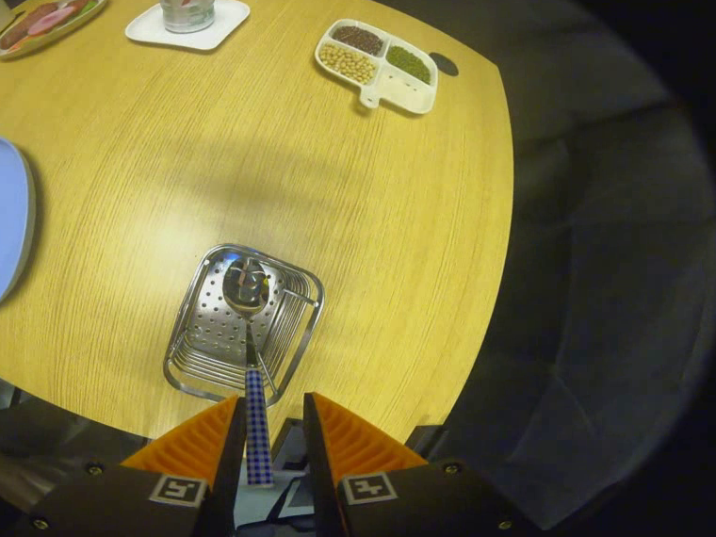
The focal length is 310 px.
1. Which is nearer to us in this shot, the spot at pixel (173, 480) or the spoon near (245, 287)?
the spot at pixel (173, 480)
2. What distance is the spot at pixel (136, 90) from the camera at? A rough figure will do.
21 cm
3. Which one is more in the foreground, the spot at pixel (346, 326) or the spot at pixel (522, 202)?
the spot at pixel (346, 326)
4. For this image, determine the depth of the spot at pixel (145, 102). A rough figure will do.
22 cm
